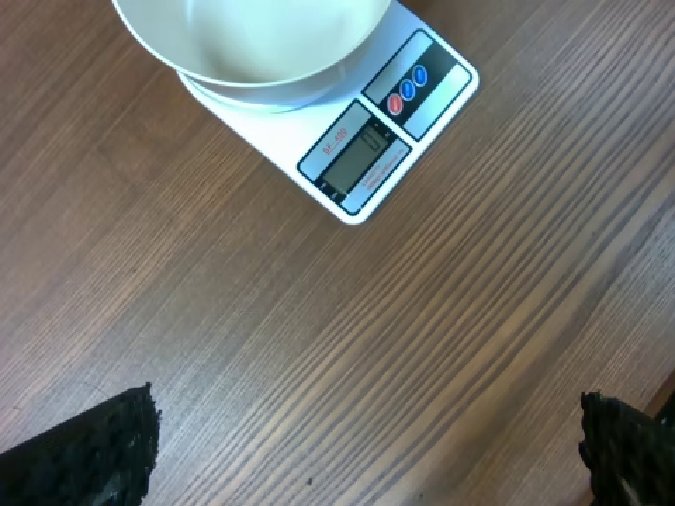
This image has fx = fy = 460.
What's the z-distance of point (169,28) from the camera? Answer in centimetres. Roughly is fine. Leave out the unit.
30
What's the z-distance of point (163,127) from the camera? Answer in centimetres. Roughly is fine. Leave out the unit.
36
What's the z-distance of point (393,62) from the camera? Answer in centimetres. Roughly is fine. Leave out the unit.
33
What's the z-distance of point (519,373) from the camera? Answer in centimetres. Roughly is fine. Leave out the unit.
33
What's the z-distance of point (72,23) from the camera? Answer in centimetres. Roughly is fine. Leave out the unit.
37
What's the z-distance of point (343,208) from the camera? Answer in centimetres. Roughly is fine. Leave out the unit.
33
